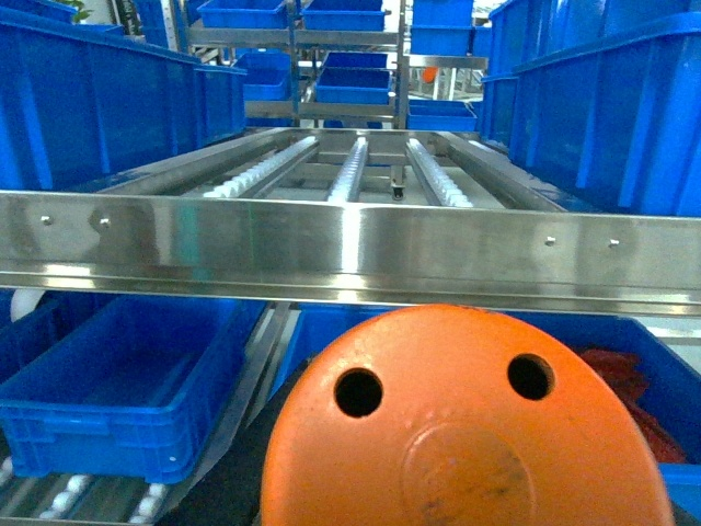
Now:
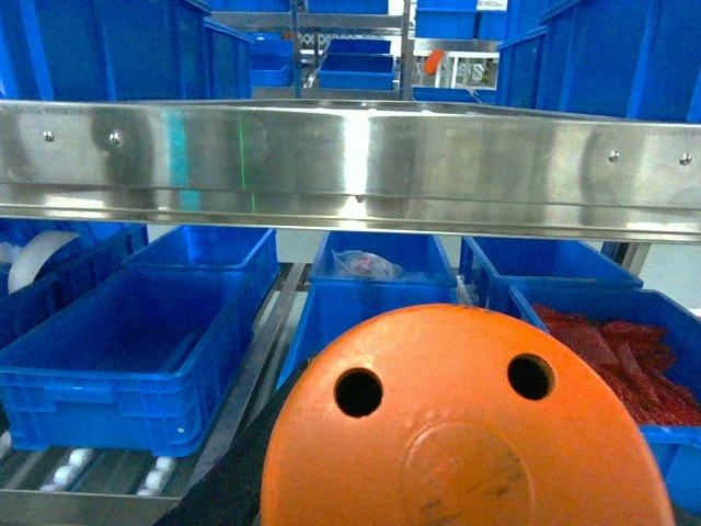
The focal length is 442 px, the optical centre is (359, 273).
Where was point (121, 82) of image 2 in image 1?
[113, 147]
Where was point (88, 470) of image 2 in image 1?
[84, 496]
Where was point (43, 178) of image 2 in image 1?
[41, 255]
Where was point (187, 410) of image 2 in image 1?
[179, 440]
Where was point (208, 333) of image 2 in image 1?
[199, 365]
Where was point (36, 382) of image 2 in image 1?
[36, 416]
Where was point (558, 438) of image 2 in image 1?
on the gripper
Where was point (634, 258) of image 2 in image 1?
hidden
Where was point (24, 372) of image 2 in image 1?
[25, 406]
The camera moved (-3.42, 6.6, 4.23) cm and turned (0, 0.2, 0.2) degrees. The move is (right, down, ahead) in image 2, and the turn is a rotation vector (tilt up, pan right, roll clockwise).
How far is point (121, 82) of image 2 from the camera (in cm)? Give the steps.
Match in image 1: (113, 147)
Lens distortion: small
With the camera's turn undone = (113, 147) rotated by (0, -0.2, -0.2) degrees = (111, 148)
Shift in y = 148 − 82 = 66 px
Pixels from centre = 148 − 273 = -125 px
Depth = (focal length × move down − pixels from centre × move ahead) ÷ shift = (442 × 6.6 − (-125) × 4.23) ÷ 66 = (2917.2 − (-528.75)) ÷ 66 = 3445.95 ÷ 66 = 52.2 cm
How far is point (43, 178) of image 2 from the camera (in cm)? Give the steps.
Match in image 1: (41, 255)
Lens distortion: small
With the camera's turn undone = (41, 255) rotated by (0, -0.2, -0.2) degrees = (39, 256)
Shift in y = 256 − 178 = 78 px
Pixels from centre = 256 − 273 = -17 px
Depth = (focal length × move down − pixels from centre × move ahead) ÷ shift = (442 × 6.6 − (-17) × 4.23) ÷ 78 = (2917.2 − (-71.91)) ÷ 78 = 2989.11 ÷ 78 = 38.3 cm
